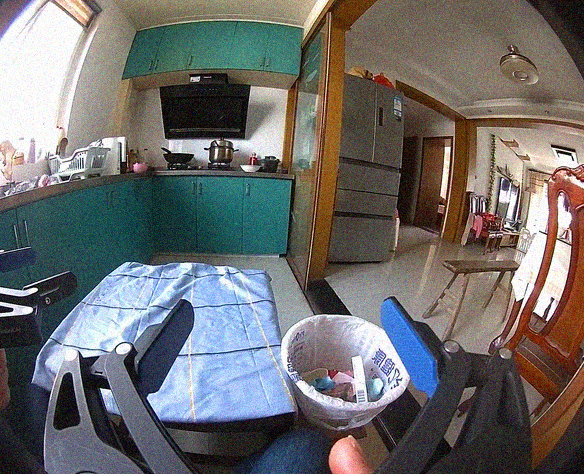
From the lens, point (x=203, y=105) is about 1.80 m away.
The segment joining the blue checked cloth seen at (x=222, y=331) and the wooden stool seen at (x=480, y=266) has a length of 1.42 m.
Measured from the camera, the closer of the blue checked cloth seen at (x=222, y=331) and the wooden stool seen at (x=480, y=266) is the blue checked cloth.
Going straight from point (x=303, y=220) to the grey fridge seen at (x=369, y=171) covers 0.80 m.
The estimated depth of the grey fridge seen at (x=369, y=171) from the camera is 1.90 m.
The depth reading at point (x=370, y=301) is 1.50 m.
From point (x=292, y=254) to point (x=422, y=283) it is 1.26 m.
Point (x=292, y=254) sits 1.98 m from the camera.
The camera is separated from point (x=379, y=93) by 1.69 m.
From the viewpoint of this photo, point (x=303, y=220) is 1.69 m away.
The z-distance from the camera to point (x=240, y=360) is 0.36 m.
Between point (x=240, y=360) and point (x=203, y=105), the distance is 2.21 m.
